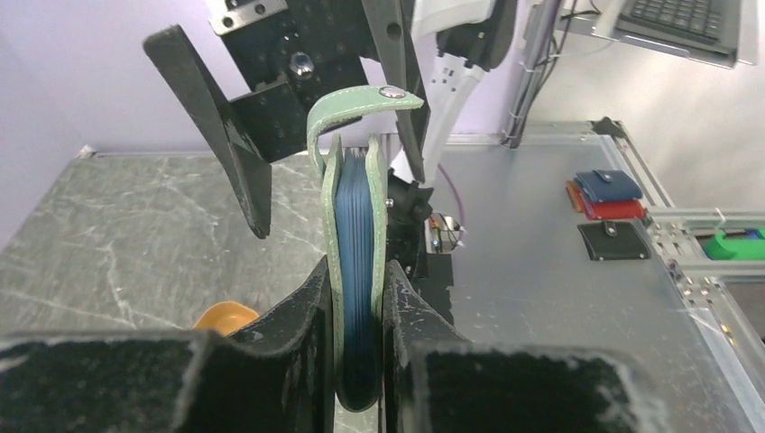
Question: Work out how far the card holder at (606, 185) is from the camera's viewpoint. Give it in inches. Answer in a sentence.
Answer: The card holder at (606, 185) sits 29.6 inches from the camera.

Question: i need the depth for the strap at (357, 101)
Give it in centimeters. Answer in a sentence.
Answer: The strap at (357, 101) appears at a camera distance of 13.6 centimeters.

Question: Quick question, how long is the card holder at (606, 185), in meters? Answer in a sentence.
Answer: Physically, the card holder at (606, 185) is about 0.107 meters in length.

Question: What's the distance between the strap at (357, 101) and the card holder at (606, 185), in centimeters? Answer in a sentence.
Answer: The strap at (357, 101) and the card holder at (606, 185) sit about 75.9 centimeters from each other.

